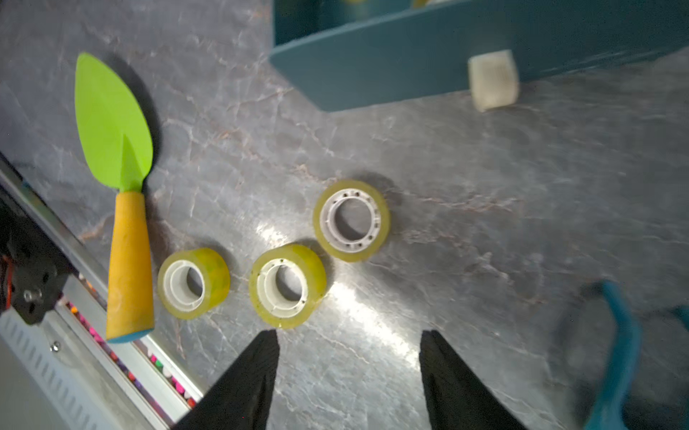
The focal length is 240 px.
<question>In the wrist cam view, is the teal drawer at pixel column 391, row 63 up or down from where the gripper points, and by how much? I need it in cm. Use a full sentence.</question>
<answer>Viewed through the wrist-mounted camera, the teal drawer at pixel column 391, row 63 is displaced vertically from the gripper's boresight by 9.4 centimeters up.</answer>
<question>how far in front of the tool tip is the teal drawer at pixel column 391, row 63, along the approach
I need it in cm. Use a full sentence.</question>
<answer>Along the tool axis, the teal drawer at pixel column 391, row 63 sits beyond the tool tip by 6.3 centimeters.</answer>
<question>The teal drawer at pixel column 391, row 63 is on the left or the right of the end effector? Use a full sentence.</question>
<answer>In this image, the teal drawer at pixel column 391, row 63 sits on the gripper's right.</answer>
